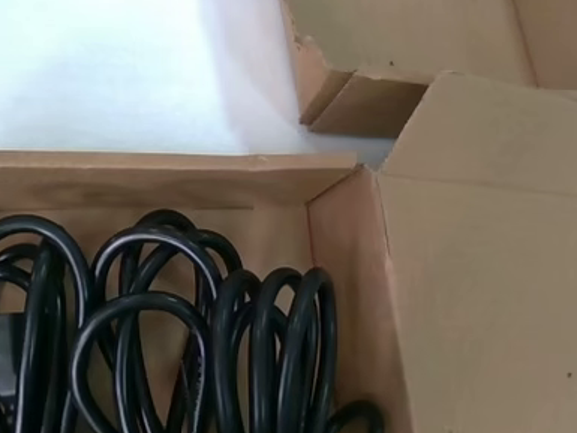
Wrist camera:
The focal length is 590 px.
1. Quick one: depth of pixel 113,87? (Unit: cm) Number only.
28.2
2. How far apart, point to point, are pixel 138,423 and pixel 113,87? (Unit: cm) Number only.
16.1
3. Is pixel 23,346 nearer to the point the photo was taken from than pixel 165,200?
Yes
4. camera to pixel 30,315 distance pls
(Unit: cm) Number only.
19.6
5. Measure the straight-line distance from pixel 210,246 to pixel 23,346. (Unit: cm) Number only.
7.7
